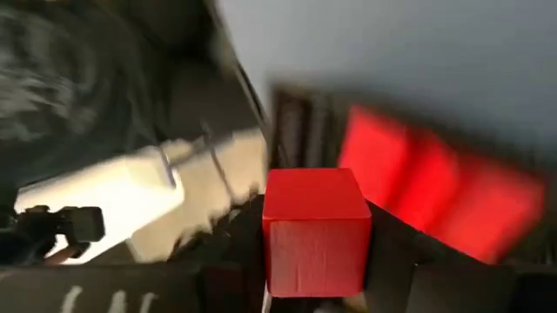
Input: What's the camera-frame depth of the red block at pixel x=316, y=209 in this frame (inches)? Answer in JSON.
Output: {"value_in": 3.1}
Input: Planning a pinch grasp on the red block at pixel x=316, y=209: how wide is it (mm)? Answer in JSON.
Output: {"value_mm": 29}
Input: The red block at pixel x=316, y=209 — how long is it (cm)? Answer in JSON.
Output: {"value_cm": 4.1}
